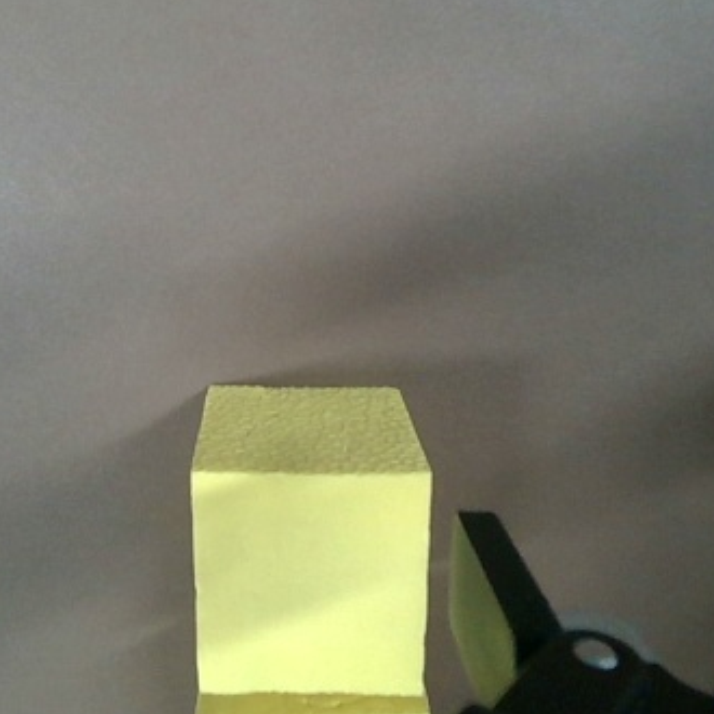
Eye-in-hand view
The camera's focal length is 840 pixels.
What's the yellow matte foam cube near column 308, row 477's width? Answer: 59 millimeters
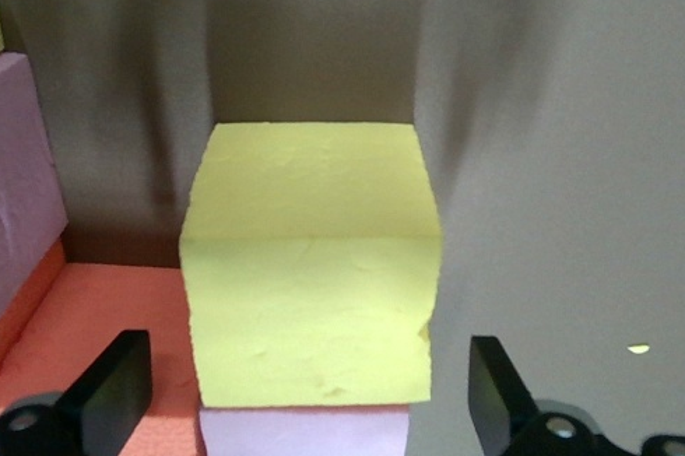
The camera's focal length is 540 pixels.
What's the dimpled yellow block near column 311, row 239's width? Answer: 57 millimeters
